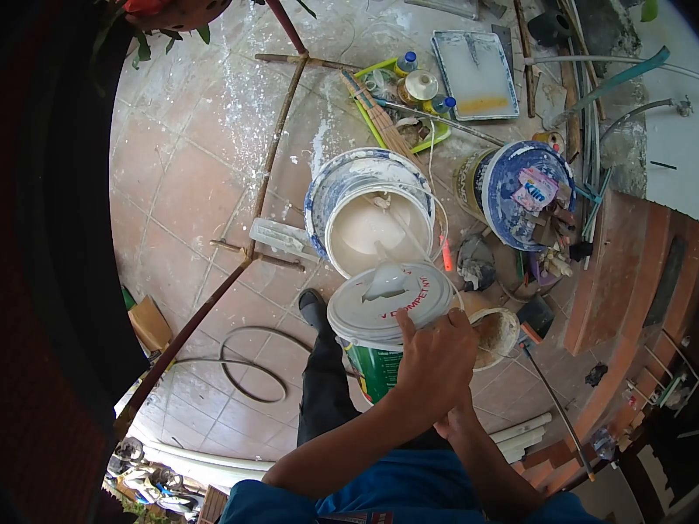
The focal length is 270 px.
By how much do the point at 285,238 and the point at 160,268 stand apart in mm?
702

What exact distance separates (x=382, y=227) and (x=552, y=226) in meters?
0.46

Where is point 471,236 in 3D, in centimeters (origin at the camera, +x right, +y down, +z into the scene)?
(47.6, -10.4, 97.1)

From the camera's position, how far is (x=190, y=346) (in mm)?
1228

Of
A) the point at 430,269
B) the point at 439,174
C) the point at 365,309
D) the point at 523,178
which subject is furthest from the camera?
the point at 439,174

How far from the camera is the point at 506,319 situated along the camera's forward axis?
0.93m

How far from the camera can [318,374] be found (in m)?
0.72

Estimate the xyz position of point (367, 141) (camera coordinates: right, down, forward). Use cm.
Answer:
(6.2, -42.1, 86.9)

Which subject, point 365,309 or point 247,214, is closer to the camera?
point 365,309

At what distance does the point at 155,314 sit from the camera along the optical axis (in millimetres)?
1108

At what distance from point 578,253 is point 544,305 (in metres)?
0.32

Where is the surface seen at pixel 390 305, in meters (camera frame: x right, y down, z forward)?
(0.054, 0.057, 0.344)

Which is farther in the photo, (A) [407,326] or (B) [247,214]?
(B) [247,214]

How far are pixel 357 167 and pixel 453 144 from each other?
51.3cm

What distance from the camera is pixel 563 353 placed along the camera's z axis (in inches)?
48.50

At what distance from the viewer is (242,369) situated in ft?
4.16

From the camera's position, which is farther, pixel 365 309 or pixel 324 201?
pixel 324 201

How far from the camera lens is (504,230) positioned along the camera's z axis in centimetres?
60.5

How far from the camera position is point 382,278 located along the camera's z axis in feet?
1.32

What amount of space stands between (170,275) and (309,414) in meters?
0.96

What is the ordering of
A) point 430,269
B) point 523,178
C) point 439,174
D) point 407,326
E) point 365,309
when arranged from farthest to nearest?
point 439,174, point 523,178, point 430,269, point 365,309, point 407,326

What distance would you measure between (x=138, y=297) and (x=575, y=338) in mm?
2408

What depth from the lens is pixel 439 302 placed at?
327 millimetres
